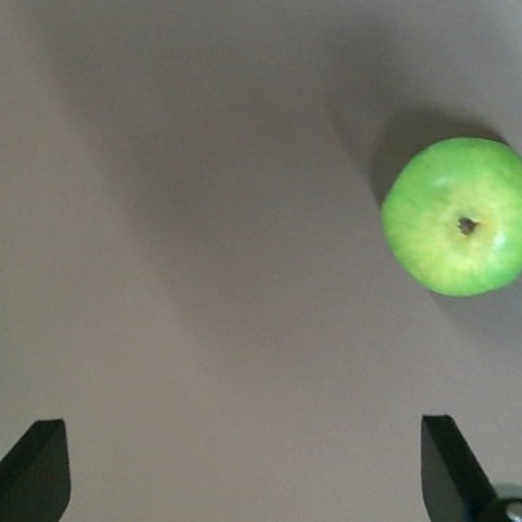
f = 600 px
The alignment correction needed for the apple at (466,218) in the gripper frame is 9.3 cm right and 4.3 cm up.
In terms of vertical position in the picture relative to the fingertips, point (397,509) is further down.
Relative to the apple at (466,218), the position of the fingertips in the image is lower.
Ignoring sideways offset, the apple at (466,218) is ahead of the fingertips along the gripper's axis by 11.2 cm.
